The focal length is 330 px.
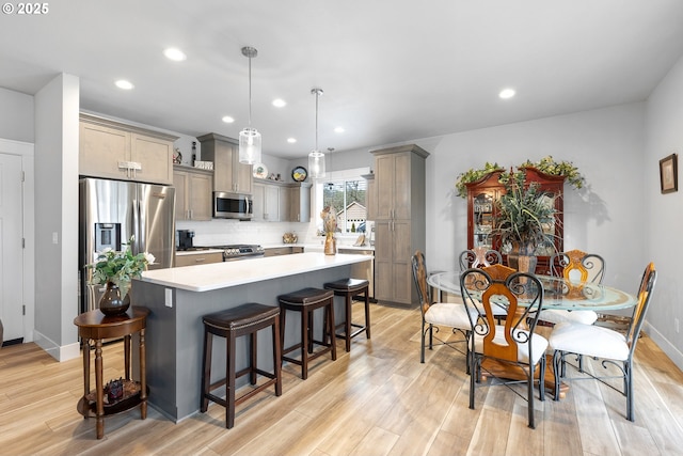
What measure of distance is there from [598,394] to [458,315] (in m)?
1.09

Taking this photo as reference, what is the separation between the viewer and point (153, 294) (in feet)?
7.36

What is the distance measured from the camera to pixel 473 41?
263 centimetres

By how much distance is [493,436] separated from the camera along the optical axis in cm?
196

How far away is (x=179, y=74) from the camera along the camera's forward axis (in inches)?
125

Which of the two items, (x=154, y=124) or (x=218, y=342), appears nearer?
(x=218, y=342)

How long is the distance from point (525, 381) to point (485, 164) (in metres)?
3.26

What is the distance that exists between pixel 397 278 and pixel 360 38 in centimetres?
343

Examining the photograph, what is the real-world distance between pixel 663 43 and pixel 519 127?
198 centimetres

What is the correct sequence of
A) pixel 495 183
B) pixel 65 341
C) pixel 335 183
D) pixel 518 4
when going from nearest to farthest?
pixel 518 4
pixel 65 341
pixel 495 183
pixel 335 183

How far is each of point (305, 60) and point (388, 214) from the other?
9.10ft

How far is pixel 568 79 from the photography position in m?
3.31

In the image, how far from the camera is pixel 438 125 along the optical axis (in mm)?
4793

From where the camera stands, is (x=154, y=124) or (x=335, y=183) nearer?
(x=154, y=124)

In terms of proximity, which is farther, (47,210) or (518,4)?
(47,210)

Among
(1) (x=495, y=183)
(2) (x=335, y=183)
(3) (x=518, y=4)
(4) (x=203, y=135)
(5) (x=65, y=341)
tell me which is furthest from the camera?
(2) (x=335, y=183)

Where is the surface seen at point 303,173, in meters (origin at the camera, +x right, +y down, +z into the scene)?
(-0.79, -1.14, 6.90)

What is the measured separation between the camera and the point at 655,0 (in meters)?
2.17

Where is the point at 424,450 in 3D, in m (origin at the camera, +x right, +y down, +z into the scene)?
(0.46, 1.24, 1.85)

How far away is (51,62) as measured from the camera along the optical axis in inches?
116

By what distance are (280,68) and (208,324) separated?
232 cm

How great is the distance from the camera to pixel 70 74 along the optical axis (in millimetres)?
3168

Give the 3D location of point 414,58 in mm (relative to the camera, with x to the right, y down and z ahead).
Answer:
(641, -1488, 2893)
